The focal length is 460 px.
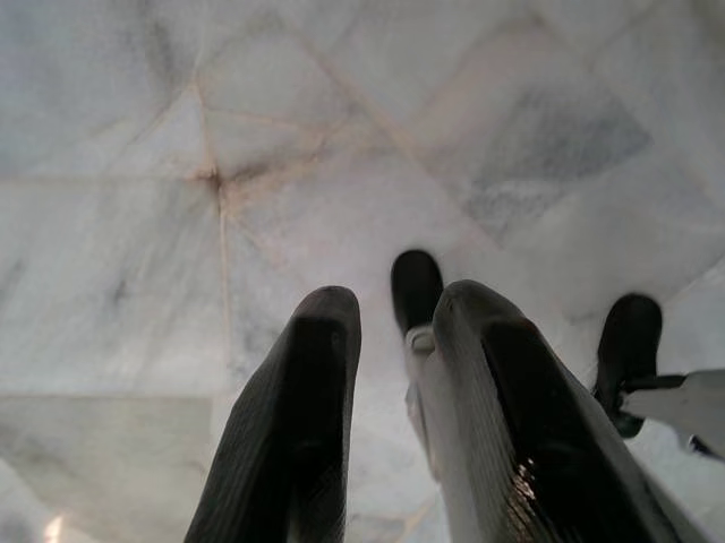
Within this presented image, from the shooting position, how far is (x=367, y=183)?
65.1cm

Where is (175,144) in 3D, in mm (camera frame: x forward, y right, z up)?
(665, -277, 184)

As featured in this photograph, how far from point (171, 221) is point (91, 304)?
0.179 m

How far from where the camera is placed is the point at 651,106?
2.049ft

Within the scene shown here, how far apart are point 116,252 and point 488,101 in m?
0.581

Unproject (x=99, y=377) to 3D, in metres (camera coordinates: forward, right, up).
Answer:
(0.695, -0.405, -0.162)

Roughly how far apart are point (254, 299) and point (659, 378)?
0.539 m

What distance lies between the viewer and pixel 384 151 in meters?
0.647

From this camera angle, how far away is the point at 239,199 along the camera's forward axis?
0.664 metres

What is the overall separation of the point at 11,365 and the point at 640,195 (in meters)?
0.957

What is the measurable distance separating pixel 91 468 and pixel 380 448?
1.469 ft

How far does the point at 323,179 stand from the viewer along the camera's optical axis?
2.147ft

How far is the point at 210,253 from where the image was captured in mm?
672

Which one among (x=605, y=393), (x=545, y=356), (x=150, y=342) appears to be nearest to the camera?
(x=545, y=356)

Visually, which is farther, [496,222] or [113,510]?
[113,510]

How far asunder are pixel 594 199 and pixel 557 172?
0.206 ft

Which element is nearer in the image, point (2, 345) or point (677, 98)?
point (677, 98)

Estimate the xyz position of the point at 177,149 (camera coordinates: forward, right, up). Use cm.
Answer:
(66.6, -27.4, 17.6)

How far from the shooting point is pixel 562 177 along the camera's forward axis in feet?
2.086

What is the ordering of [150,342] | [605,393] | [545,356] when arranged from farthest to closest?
[150,342]
[605,393]
[545,356]

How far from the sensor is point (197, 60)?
656mm

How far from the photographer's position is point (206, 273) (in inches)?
26.54

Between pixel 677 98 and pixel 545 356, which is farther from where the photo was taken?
pixel 677 98
